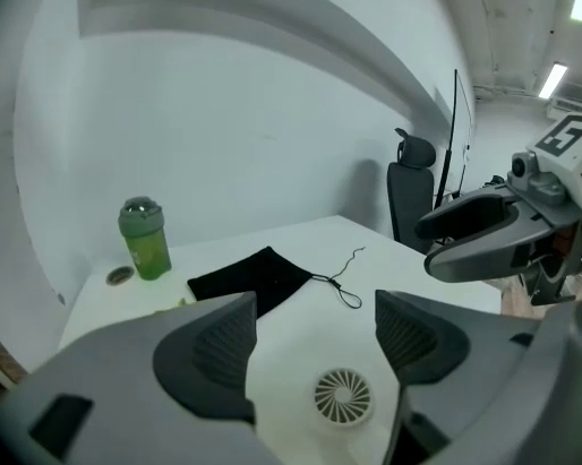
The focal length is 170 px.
estimated depth of point (241, 188) (mm):
520
d_depth(point (289, 79), point (302, 311)) (mm):
155
point (335, 260) camera distance (mm):
402
distance point (272, 182) to point (289, 79) (mm):
354
depth of point (280, 333) (mm):
237
distance from point (280, 333) to point (387, 315) (mm):
207
line length point (302, 311) to point (241, 188) (mm):
402
